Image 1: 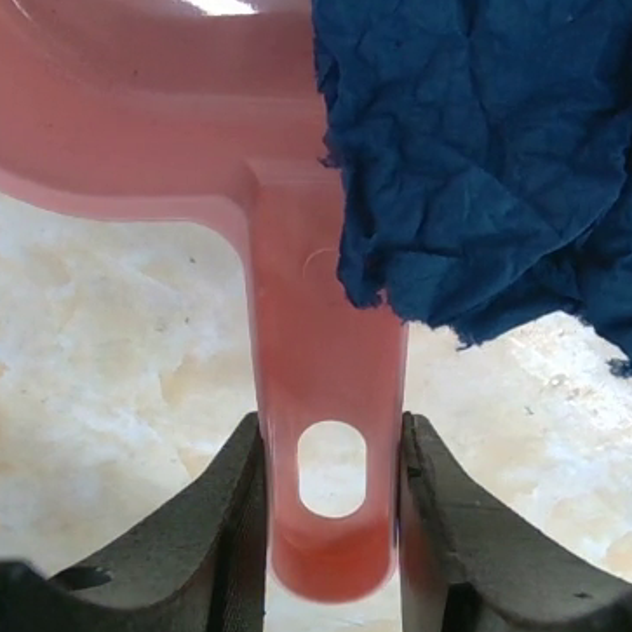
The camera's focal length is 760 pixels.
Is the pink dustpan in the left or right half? left
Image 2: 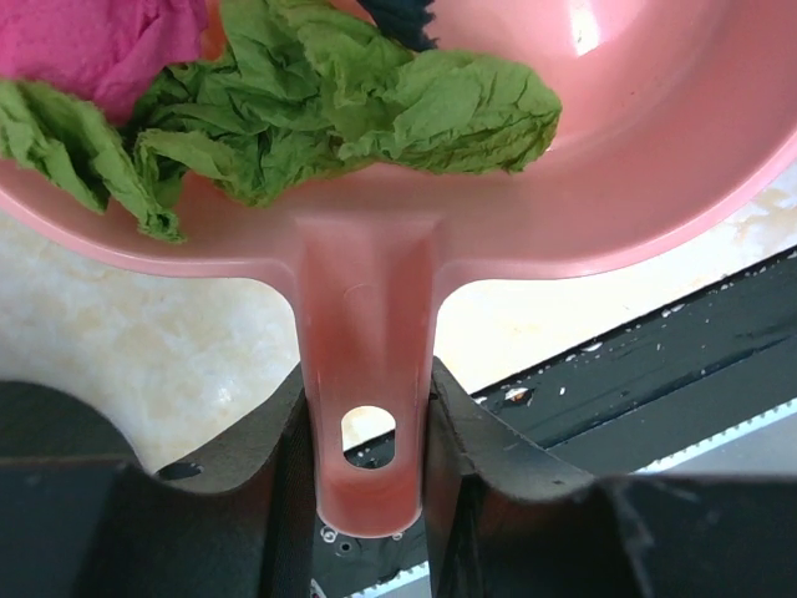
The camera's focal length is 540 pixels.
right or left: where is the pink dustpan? right
